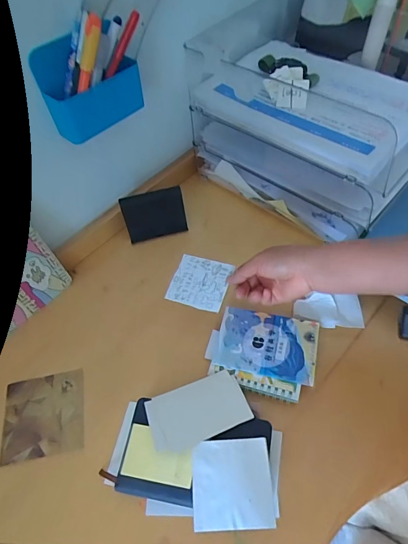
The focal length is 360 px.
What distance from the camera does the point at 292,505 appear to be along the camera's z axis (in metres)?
0.381

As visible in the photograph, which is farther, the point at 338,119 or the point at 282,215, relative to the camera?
the point at 282,215

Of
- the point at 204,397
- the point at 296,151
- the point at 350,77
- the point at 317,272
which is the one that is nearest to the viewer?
the point at 317,272

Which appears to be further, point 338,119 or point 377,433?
point 338,119

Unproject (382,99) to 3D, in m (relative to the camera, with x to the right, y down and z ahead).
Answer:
(0.259, -0.251, 0.520)

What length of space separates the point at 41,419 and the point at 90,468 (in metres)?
0.090

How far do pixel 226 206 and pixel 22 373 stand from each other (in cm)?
41.1

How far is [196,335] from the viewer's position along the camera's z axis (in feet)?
1.629

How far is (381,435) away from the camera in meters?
0.410

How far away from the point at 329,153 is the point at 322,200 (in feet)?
0.226

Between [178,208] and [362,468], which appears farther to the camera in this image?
[178,208]

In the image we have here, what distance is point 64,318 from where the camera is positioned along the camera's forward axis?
0.519 metres

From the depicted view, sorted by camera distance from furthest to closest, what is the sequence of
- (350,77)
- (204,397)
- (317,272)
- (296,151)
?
1. (350,77)
2. (296,151)
3. (204,397)
4. (317,272)

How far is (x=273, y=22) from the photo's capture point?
717 mm

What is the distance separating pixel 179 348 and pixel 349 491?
253 millimetres

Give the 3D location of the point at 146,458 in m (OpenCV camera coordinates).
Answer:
(-0.063, 0.203, 0.391)

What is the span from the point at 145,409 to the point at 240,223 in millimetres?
349

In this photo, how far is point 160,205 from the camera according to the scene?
570 millimetres

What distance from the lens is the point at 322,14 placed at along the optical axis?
26.75 inches

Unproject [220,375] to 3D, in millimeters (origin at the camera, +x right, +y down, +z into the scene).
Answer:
(21, 129, 446)

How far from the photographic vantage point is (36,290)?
521mm

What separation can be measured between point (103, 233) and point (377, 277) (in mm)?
418

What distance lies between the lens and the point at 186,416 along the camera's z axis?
0.402 m
